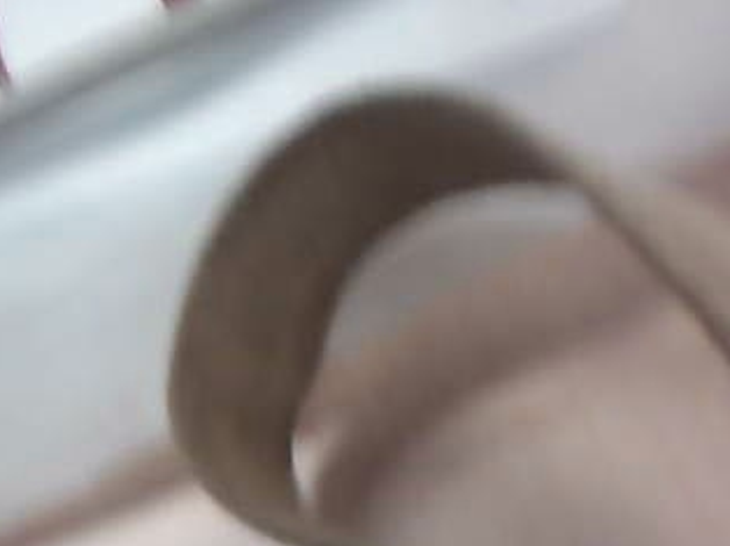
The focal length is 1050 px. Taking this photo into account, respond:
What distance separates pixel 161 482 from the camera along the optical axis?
0.507 feet

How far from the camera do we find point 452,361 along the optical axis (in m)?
0.152

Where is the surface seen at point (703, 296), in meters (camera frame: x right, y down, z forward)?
(0.042, 0.003, 0.139)

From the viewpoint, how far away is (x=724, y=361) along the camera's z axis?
14.3cm

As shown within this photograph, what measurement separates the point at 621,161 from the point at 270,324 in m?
0.052

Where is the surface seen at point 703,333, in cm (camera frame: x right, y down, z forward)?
(4.4, 0.8, 14.5)

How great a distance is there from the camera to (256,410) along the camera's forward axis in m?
0.149

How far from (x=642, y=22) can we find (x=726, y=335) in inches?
1.64

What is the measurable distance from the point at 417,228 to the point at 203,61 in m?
0.041

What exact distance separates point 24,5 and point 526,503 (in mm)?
111

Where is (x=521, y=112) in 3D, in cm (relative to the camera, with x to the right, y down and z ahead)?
(2.1, -2.1, 14.4)

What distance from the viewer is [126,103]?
0.159 metres

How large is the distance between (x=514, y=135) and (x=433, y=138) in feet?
0.037

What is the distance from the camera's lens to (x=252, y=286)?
0.149 meters

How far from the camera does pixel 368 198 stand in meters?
0.149

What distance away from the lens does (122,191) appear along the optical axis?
0.157 metres

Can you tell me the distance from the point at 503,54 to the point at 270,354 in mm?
52

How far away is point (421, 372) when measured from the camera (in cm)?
15.3
